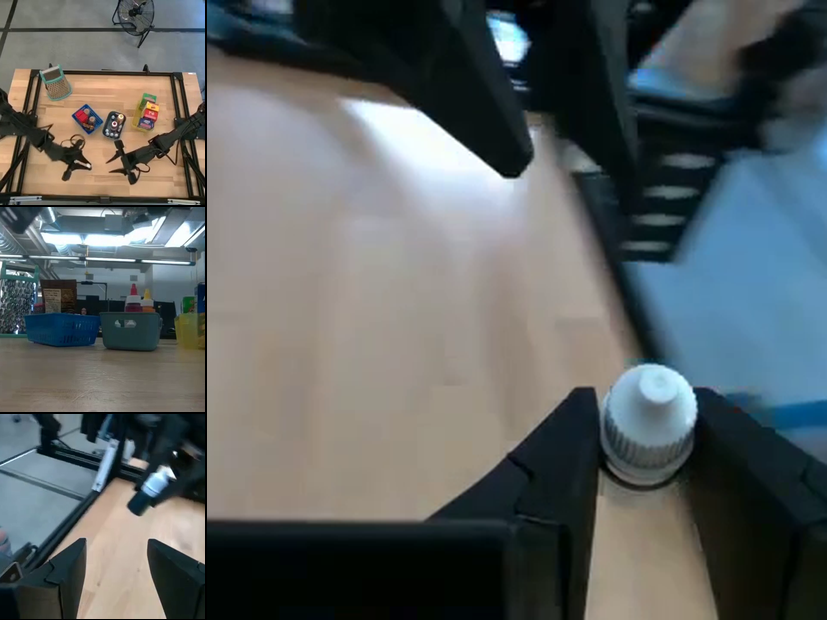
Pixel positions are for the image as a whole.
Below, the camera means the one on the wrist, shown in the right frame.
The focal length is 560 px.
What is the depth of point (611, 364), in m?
0.368
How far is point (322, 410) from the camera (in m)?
0.282
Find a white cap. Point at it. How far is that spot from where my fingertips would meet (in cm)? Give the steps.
Where the fingertips would meet: pixel (639, 413), depth ≈ 11.0 cm
White cap: pixel (646, 418), depth ≈ 8.6 cm
Forward = object depth − fingertip depth = 8.6 − 11.0 = -2.4 cm
Right of the fingertips ≈ -0.1 cm
Down from the fingertips ≈ -0.3 cm
Straight-line distance = √(forward² + right² + down²) = √((-2.4)² + (-0.1)² + (-0.3)²) = 2.4 cm
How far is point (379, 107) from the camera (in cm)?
51.1
